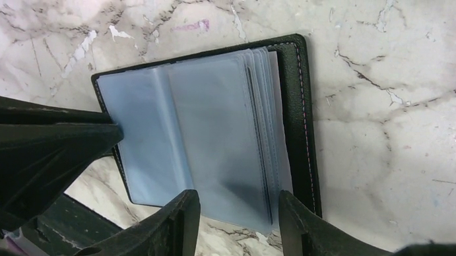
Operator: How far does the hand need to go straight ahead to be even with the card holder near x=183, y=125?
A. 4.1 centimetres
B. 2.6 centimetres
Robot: A. 4.1 centimetres
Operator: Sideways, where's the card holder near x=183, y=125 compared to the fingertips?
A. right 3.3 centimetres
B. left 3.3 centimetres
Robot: B. left 3.3 centimetres
